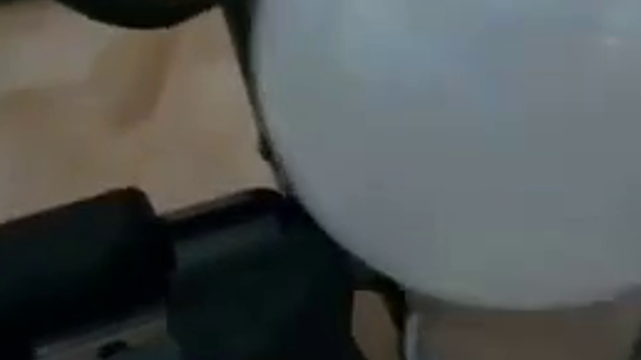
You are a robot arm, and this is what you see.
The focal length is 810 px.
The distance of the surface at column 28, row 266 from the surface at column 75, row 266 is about 0.9 cm.
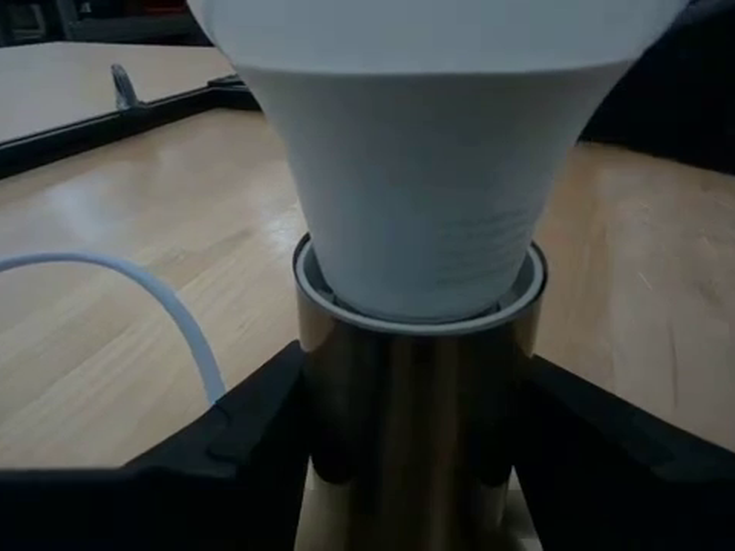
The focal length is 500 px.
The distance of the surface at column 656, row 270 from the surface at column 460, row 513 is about 17.2 cm.
